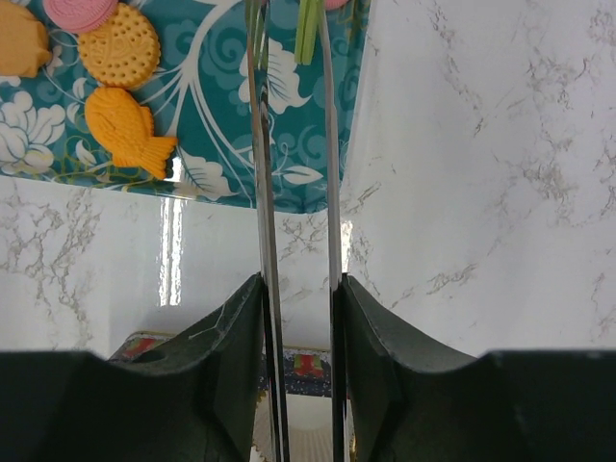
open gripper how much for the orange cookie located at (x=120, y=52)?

47 millimetres.

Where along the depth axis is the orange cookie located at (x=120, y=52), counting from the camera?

224 millimetres.

